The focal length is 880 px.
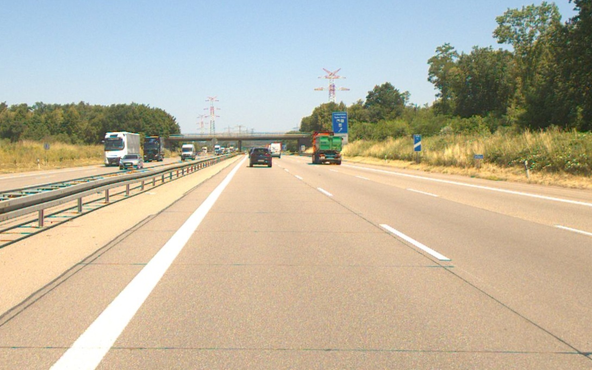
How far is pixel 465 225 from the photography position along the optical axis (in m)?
18.4

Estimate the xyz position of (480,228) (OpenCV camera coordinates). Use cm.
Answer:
(367, 82, 1769)

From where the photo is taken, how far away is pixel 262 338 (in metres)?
7.20

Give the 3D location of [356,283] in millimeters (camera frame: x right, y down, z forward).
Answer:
(690, 1083, 10182)

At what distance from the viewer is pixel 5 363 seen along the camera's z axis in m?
6.31

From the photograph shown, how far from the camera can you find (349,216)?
20165 millimetres

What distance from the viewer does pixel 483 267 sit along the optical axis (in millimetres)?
11715

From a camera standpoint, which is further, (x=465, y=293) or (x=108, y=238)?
(x=108, y=238)

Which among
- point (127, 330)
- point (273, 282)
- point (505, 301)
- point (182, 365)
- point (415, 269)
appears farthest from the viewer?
point (415, 269)

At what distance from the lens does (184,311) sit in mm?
8324

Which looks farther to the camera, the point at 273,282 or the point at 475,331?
the point at 273,282

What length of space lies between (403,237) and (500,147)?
4300 centimetres

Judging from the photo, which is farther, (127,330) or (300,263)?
(300,263)

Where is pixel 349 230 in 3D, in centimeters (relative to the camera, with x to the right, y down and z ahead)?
(103, 83, 1694)

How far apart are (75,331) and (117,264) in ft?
13.9

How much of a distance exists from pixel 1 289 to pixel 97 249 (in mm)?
3885

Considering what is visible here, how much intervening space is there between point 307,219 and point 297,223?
1268mm

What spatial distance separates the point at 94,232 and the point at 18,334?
8.97 metres

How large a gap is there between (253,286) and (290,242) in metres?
4.77

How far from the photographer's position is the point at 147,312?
8.26 metres

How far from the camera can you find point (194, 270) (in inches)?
437

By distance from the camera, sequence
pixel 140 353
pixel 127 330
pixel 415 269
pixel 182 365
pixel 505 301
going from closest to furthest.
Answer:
pixel 182 365 → pixel 140 353 → pixel 127 330 → pixel 505 301 → pixel 415 269

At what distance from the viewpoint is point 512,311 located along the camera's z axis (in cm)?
855
